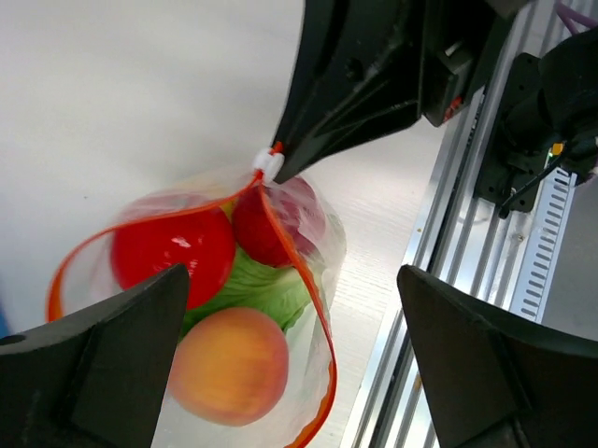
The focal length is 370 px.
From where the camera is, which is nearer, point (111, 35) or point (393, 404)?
point (393, 404)

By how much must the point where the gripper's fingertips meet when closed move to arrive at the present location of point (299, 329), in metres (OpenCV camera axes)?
(0.001, 0.090, 0.239)

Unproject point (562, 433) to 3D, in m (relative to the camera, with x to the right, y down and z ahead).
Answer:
(0.045, 0.035, 0.062)

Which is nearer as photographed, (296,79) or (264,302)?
(296,79)

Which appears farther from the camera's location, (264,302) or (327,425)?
(327,425)

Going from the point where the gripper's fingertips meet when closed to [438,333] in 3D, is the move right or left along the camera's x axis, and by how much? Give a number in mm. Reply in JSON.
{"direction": "right", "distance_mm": 43}

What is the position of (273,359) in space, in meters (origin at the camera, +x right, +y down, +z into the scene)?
(-0.017, 0.085, 0.234)

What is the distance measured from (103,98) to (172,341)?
38.4 centimetres

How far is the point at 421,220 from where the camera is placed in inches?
16.59

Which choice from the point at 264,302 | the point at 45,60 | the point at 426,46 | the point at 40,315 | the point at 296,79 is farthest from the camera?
the point at 45,60

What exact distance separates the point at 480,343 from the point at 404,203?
0.351 m

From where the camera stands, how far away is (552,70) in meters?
0.334

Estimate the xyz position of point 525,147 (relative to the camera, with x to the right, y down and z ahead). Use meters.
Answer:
(0.263, -0.093, 0.421)

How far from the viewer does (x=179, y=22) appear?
1.420 feet

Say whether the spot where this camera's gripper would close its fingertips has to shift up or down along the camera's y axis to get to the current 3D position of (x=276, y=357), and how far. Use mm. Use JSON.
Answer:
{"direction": "down", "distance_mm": 65}

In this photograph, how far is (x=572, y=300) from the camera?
42.0 cm

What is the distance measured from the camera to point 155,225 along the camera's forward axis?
221 mm

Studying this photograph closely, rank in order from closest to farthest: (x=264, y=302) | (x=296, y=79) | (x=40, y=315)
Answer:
(x=296, y=79)
(x=264, y=302)
(x=40, y=315)

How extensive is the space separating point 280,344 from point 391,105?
0.164 m

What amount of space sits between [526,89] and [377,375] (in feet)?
1.285

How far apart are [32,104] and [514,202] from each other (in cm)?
55.9

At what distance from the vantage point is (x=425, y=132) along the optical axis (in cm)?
43.8

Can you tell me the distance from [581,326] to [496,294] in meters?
0.108

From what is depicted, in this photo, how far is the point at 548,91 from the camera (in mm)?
342

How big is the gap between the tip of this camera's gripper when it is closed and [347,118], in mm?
76

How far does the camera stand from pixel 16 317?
0.367 m

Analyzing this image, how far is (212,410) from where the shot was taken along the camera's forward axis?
0.727 feet
